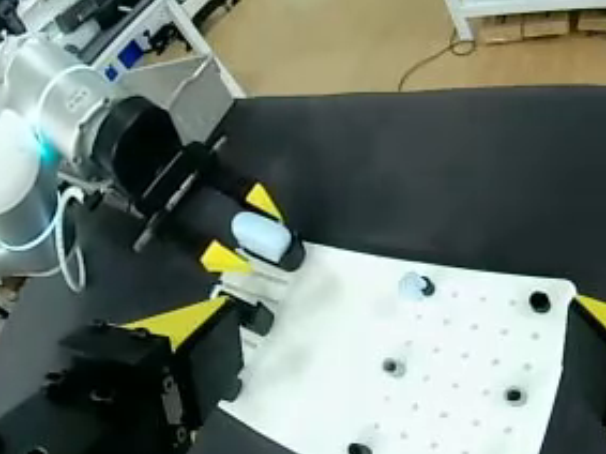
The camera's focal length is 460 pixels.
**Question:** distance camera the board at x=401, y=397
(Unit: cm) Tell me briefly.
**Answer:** Looks like 26.9 cm.

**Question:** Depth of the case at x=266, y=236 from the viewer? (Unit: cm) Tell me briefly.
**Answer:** Depth: 34.6 cm.

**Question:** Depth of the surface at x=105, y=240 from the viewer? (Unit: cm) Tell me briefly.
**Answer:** About 61.2 cm from the camera.

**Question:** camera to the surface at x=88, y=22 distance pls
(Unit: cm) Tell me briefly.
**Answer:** Around 190.7 cm.

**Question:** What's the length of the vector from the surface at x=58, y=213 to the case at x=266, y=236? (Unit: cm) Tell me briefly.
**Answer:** It comes to 26.2 cm.

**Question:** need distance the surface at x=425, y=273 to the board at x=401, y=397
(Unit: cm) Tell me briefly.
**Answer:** It comes to 9.0 cm.

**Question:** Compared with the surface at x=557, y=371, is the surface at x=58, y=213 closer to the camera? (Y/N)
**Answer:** N

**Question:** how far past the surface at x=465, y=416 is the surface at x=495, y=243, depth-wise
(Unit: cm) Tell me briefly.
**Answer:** My estimate is 5.8 cm.

